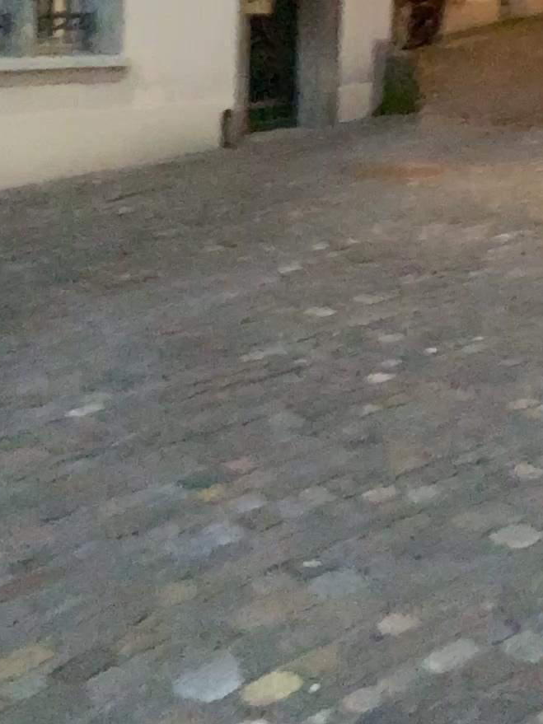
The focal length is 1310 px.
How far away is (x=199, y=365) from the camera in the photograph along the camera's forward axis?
13.5 ft

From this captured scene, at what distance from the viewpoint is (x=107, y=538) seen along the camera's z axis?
2906 mm

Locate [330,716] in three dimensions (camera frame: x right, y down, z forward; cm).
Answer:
(10, 60, 225)

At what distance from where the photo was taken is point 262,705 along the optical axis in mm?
2283

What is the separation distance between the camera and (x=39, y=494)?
3.13 m

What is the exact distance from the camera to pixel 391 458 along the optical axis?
3.37 meters

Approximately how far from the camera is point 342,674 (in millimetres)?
2383

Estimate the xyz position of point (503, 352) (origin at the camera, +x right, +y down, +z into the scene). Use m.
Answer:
(0.76, -0.03, 4.27)

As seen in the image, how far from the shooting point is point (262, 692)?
2.32 meters

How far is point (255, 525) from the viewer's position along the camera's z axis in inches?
117

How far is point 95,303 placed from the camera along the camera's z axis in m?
4.84
